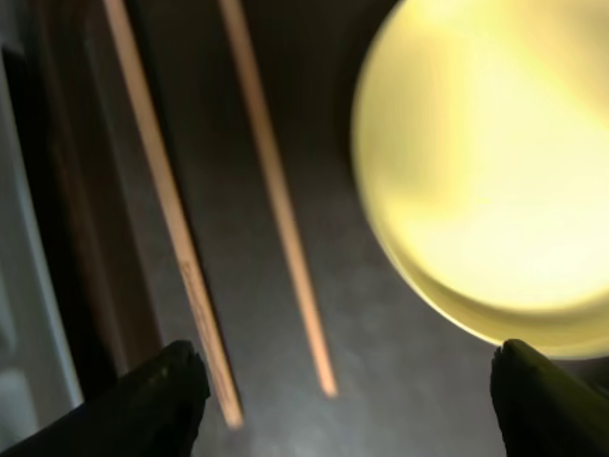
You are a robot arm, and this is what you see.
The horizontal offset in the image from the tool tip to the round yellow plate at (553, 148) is 4.0 inches to the right.
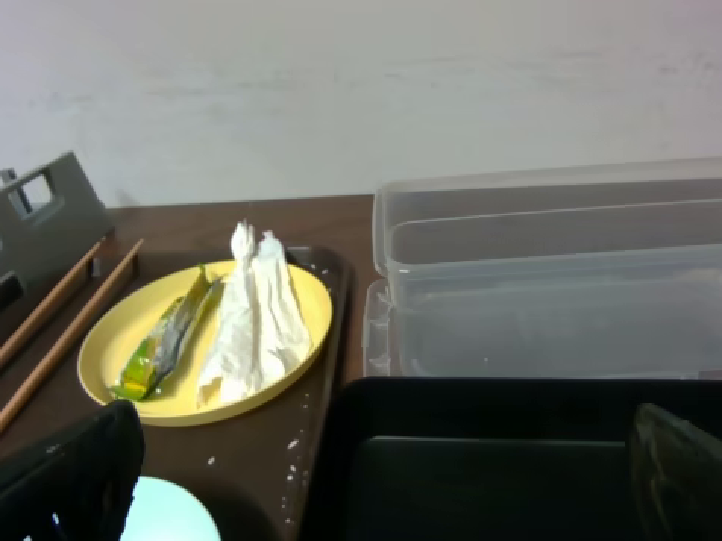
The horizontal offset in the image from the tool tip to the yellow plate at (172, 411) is 5.3 inches to the left.
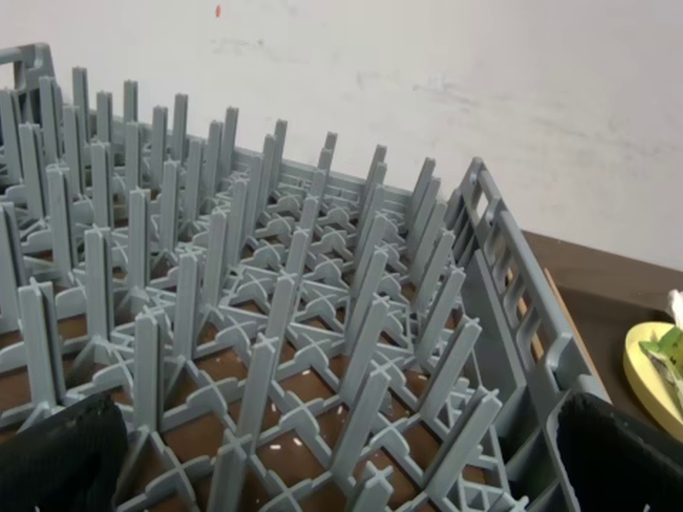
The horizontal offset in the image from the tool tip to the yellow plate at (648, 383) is 10.3 inches to the right.
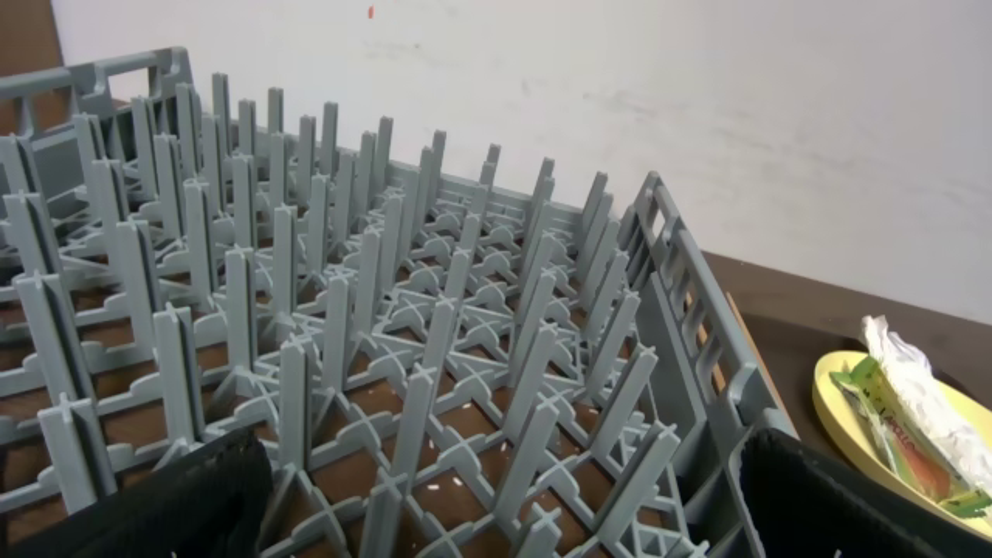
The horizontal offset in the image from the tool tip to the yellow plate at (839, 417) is 10.3 inches to the right.
